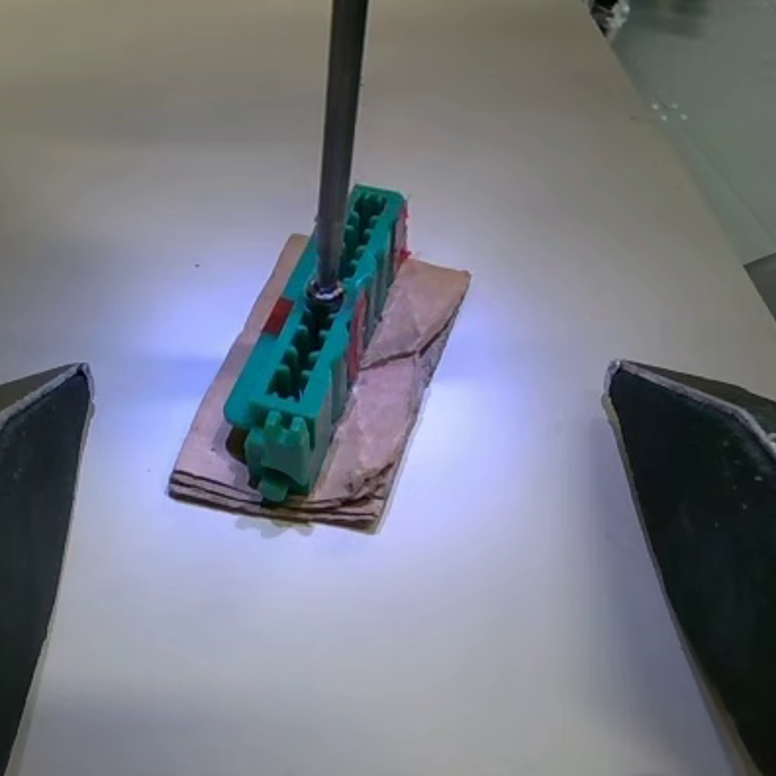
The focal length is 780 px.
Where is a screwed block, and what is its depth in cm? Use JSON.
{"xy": [294, 383], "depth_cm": 9.4}
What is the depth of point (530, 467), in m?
0.097
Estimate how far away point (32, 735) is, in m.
0.078
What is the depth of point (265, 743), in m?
0.076
